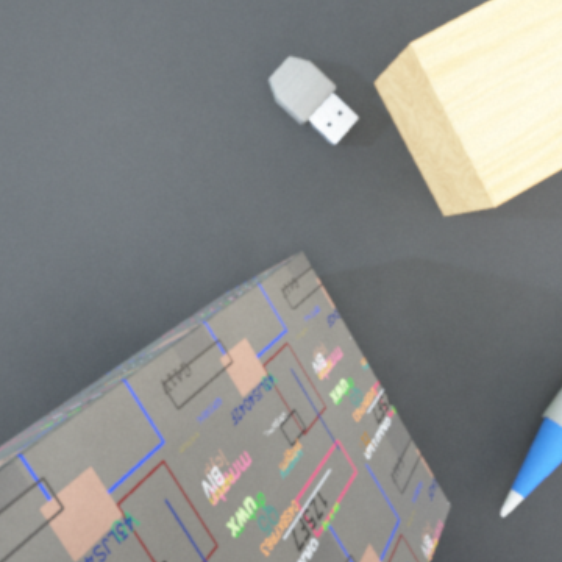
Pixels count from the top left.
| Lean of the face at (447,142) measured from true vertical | 0 deg |
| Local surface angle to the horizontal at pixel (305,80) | 1 deg |
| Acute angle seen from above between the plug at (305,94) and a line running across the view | 42 deg |
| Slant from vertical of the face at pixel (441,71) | 90 deg |
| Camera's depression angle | 85 deg |
